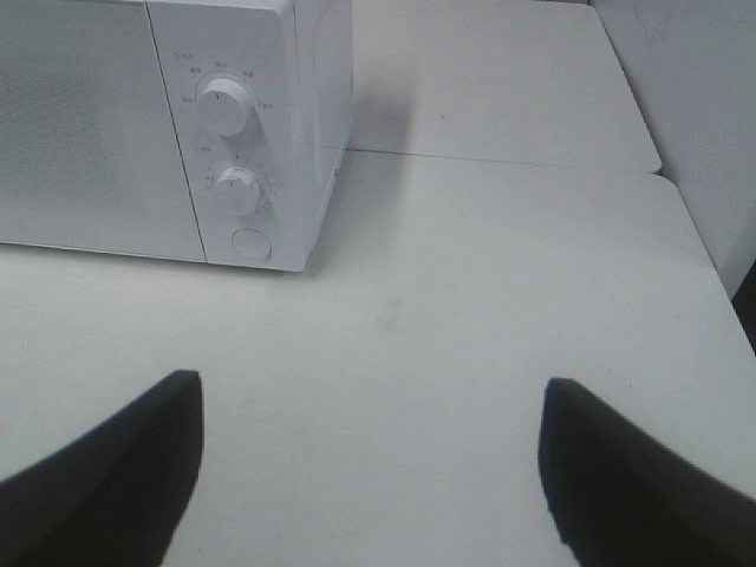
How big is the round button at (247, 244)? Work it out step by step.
Physical size ~ 3.4 cm
Endpoints: (233, 244), (269, 244)
Apparent size = 269 - 233 = 36 px
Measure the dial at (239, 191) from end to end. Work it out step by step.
Physical size ~ 4.1 cm
Endpoints: (213, 191), (265, 191)
Apparent size = 265 - 213 = 52 px
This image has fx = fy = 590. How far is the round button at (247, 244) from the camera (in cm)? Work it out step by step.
Distance = focal length * physical size / apparent size = 590 * 3.4 / 36 = 55.7 cm
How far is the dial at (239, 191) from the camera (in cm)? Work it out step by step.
Distance = focal length * physical size / apparent size = 590 * 4.1 / 52 = 46.5 cm
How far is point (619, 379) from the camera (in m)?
0.469
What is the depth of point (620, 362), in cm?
48.2
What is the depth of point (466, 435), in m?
0.429
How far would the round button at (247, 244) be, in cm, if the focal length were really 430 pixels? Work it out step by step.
Distance = focal length * physical size / apparent size = 430 * 3.4 / 36 = 40.6 cm
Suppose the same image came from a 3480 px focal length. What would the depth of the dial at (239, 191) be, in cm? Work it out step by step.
Distance = focal length * physical size / apparent size = 3480 * 4.1 / 52 = 274.4 cm
